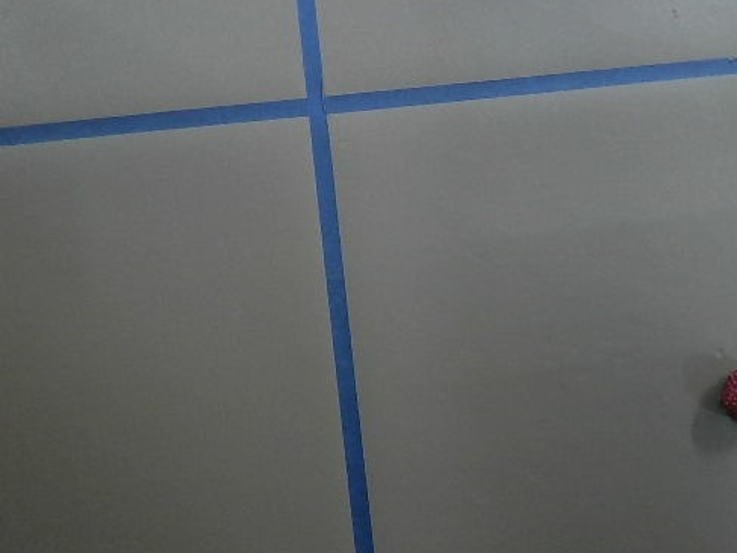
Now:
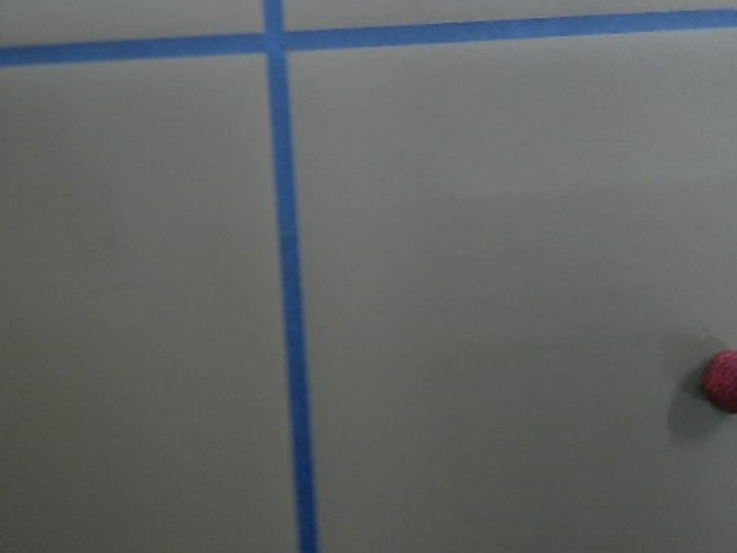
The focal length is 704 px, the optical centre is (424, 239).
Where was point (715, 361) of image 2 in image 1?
[731, 378]
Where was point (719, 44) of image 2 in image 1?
[716, 89]
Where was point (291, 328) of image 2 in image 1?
[341, 363]
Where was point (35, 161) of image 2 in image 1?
[107, 222]
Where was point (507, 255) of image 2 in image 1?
[535, 288]
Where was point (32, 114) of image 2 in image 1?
[103, 180]
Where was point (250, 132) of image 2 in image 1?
[298, 188]
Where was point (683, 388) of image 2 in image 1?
[704, 404]
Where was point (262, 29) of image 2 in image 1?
[305, 95]
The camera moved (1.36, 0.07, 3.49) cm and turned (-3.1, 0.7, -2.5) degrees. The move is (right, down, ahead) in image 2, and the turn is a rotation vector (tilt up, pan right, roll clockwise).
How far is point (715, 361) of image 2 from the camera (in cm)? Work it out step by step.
Same point in image 1: (731, 378)
Lens distortion: small
With the camera's turn undone = (731, 378) rotated by (3.1, -0.7, 2.5) degrees = (713, 351)
Parallax in y = 351 − 361 = -10 px
Pixels from centre = 351 − 239 = 112 px
Depth = (focal length × move down − pixels from centre × move ahead) ÷ parallax = (704 × 0.07 − 112 × 3.49) ÷ (-10) = (49.28 − 390.88) ÷ (-10) = -341.6 ÷ (-10) = 34.2 cm
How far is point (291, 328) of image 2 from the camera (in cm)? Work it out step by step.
Same point in image 1: (341, 363)
Lens distortion: small
With the camera's turn undone = (341, 363) rotated by (3.1, -0.7, 2.5) degrees = (328, 320)
Parallax in x = 328 − 291 = 37 px
Pixels from centre = 328 − 424 = -96 px
Depth = (focal length × move right − pixels from centre × move ahead) ÷ parallax = (704 × 1.36 − (-96) × 3.49) ÷ 37 = (957.44 − (-335.04)) ÷ 37 = 1292.48 ÷ 37 = 34.9 cm
